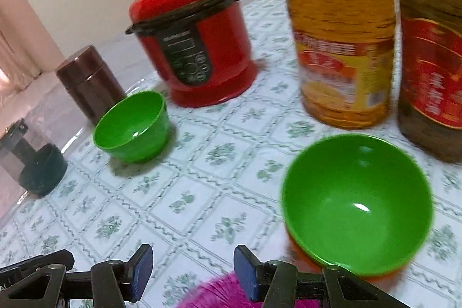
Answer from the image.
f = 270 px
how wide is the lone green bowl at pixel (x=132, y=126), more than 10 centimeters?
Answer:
Yes
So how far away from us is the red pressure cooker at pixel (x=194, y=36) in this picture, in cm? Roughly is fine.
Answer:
~40 centimeters
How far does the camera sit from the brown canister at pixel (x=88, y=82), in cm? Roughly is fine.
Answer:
~54 centimeters
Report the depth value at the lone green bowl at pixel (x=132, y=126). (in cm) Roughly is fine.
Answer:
~52 centimeters
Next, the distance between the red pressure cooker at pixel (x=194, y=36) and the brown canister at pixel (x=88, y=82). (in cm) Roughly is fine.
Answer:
~27 centimeters
